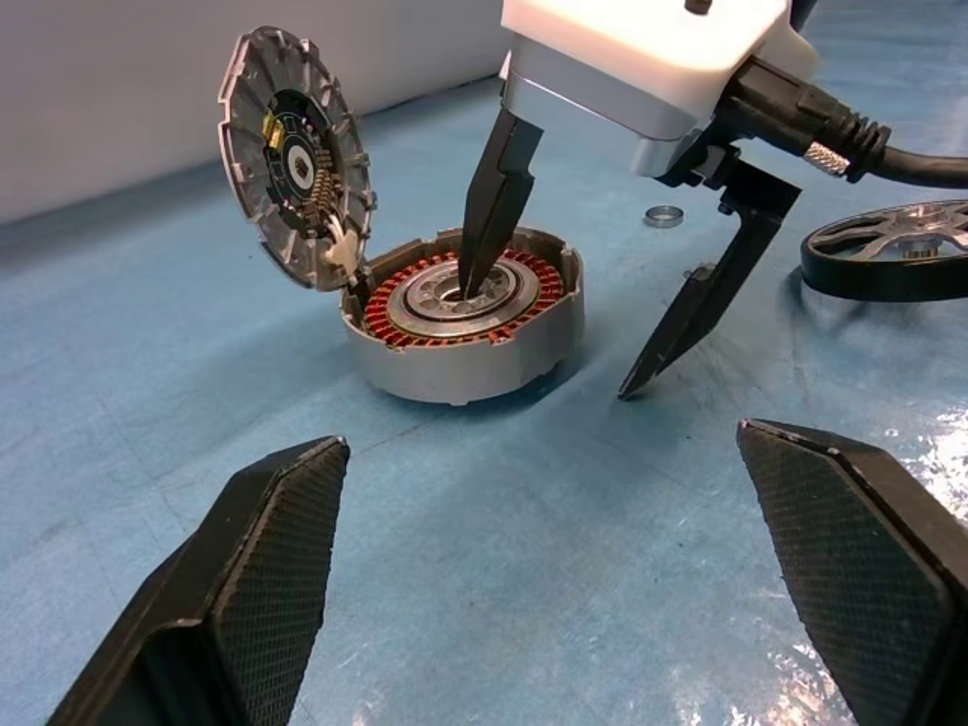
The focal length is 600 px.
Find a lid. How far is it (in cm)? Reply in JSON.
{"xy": [294, 158], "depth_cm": 19.0}
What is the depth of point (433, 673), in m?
0.15
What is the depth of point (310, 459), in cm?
8.8
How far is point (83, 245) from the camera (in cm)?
38.7
